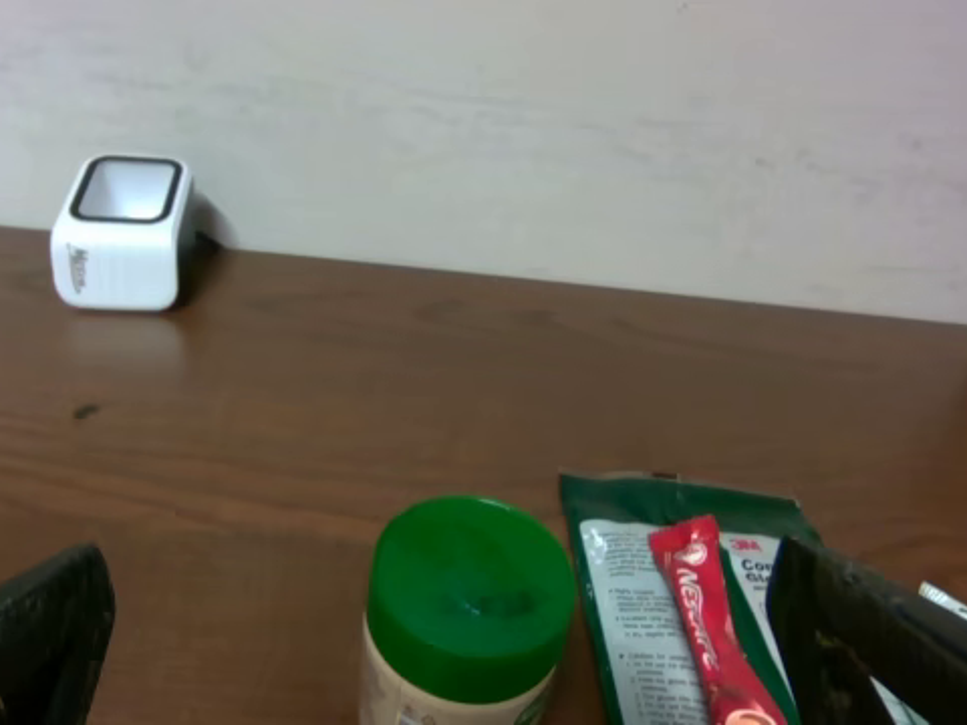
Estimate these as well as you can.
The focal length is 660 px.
In the camera on the hand, the green-lidded jar is how much up or down from the gripper center line? Measure in cm. Count down as positive. -> 7.8
How far would my fingertips travel in a straight line to get to the green packet? Measure in cm. -> 28.5
Tell me whether the red tube or the white barcode scanner is closer to the end effector's fingertips. -> red tube
